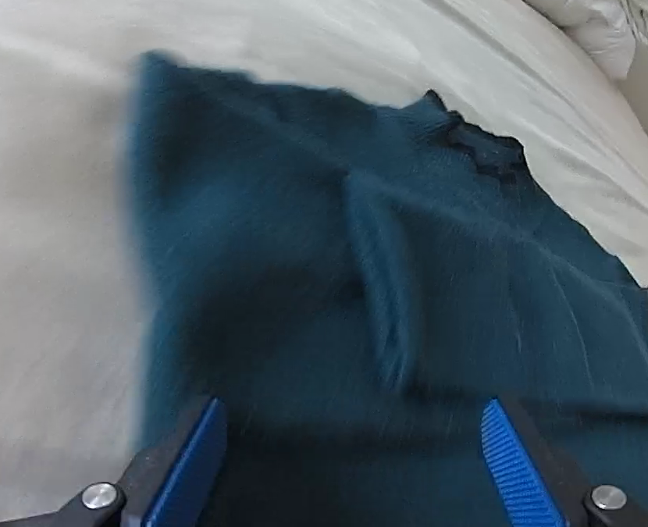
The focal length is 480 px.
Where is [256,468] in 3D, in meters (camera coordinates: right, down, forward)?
(-0.022, 0.064, 0.139)

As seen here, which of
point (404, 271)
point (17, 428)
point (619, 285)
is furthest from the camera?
point (619, 285)

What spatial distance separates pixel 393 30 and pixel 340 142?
0.221 metres

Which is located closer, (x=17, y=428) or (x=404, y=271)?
(x=17, y=428)

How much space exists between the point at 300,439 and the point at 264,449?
0.013 metres

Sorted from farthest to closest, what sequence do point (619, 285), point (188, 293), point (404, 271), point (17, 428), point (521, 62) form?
point (521, 62), point (619, 285), point (404, 271), point (188, 293), point (17, 428)

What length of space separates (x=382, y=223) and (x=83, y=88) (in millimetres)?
146

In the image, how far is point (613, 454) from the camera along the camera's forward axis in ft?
0.833

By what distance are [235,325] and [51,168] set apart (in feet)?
0.297

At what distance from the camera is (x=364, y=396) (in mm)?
171

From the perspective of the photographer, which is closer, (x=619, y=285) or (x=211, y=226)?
(x=211, y=226)

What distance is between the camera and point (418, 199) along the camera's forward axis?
24.7 centimetres

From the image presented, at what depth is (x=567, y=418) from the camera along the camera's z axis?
0.236 m

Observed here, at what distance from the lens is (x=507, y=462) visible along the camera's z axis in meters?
0.092

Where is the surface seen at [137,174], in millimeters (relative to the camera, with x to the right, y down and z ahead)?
(-70, -33, 167)

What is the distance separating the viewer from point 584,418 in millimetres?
247

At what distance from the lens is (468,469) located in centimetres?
18.6

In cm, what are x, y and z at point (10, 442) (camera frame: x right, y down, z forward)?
(-9.1, 5.1, 11.0)

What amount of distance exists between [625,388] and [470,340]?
16.8cm

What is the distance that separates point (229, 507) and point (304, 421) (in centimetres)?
3.9

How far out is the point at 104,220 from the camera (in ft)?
0.522

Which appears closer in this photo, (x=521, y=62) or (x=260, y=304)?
(x=260, y=304)

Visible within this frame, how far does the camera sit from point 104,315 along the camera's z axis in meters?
0.144
